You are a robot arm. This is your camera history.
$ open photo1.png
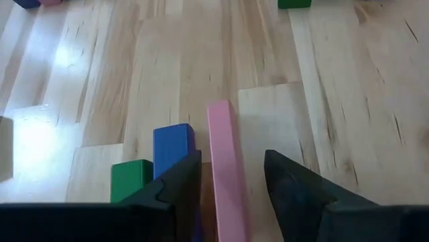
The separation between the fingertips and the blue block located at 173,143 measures 0.046m.
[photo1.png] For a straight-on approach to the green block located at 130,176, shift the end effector 0.064m left and 0.023m down.
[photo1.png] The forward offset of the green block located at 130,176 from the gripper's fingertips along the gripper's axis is 0.020m.
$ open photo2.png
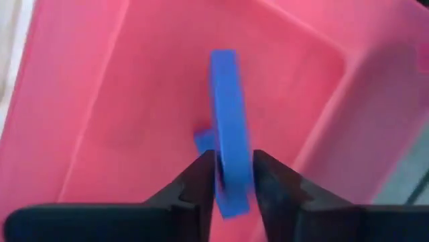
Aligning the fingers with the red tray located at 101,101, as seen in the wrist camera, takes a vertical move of 0.016m up.
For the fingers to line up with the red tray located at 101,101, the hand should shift 0.094m left.
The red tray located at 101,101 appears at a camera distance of 0.158m.
